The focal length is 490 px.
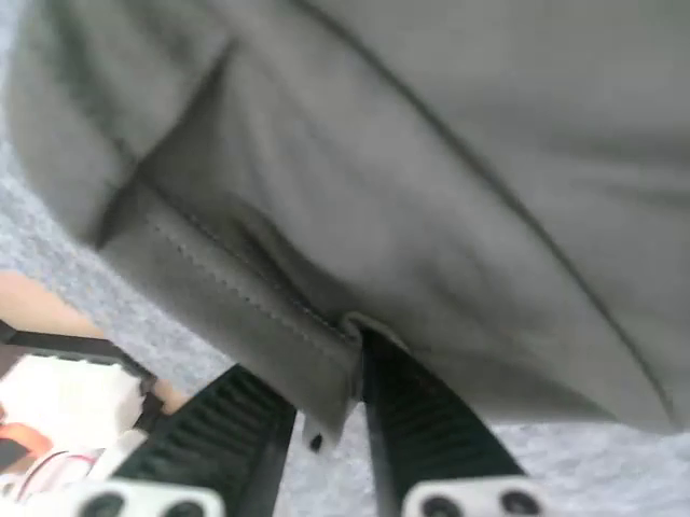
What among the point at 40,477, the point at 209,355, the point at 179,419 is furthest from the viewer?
the point at 40,477

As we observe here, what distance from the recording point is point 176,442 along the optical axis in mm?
88

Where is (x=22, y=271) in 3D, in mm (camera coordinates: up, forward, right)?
(-5, 151, -98)

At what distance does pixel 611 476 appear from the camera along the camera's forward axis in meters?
0.14

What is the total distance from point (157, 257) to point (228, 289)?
0.02 m

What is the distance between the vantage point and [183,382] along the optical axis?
0.17 meters

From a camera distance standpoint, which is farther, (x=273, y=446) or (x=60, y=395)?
(x=60, y=395)

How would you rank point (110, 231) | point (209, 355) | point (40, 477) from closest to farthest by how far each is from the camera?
point (110, 231)
point (209, 355)
point (40, 477)

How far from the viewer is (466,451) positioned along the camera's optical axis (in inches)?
3.44

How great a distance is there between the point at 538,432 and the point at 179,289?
3.99 inches

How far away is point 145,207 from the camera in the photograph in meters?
0.12

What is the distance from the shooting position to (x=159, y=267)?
11.8cm

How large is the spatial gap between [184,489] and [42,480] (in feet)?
0.53

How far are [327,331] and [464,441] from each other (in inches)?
1.77

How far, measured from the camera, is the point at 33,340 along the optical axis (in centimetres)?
18.3

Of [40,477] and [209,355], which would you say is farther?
[40,477]

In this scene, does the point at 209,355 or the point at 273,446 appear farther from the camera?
the point at 209,355

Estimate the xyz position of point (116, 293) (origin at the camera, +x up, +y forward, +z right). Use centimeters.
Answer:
(-1.1, 14.2, -6.5)

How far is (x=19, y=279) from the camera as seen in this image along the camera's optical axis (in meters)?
0.15

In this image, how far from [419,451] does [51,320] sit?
0.462ft

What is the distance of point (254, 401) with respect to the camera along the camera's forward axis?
0.332 feet

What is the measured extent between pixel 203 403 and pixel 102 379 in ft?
0.31

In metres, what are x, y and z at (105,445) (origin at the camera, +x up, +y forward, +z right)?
(-0.071, 0.183, -0.088)
